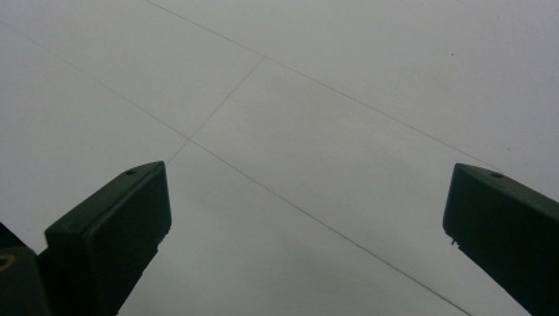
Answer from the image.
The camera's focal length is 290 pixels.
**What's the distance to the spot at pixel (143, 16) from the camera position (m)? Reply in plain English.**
The spot at pixel (143, 16) sits about 0.259 m away.

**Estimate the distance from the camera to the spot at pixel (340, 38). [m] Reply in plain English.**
About 0.243 m from the camera.

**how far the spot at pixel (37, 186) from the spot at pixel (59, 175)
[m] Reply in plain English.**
I'd say 0.015 m.

